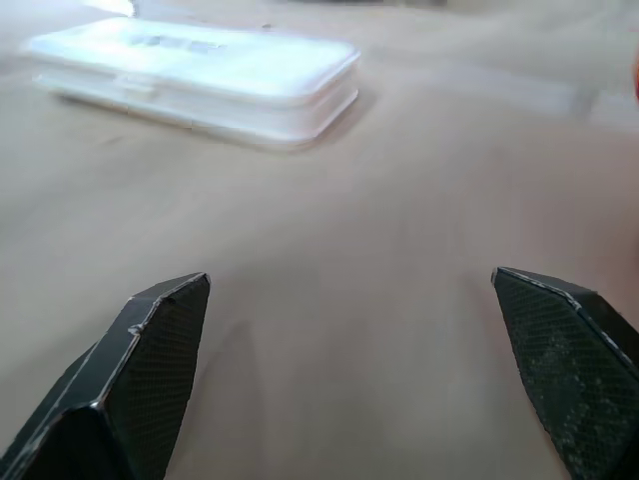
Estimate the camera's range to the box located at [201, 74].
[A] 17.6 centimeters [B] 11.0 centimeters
[A] 17.6 centimeters
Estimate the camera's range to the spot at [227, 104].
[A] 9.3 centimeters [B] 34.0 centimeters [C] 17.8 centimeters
[C] 17.8 centimeters
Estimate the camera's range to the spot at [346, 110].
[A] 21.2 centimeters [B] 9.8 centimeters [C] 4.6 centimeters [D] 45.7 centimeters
[A] 21.2 centimeters
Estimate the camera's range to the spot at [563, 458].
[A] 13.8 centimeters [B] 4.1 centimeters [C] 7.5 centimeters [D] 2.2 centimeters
[C] 7.5 centimeters
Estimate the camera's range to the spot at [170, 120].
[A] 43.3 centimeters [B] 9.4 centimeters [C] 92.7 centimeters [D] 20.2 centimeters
[D] 20.2 centimeters
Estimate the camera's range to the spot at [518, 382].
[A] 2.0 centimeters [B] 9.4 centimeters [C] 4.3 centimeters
[B] 9.4 centimeters
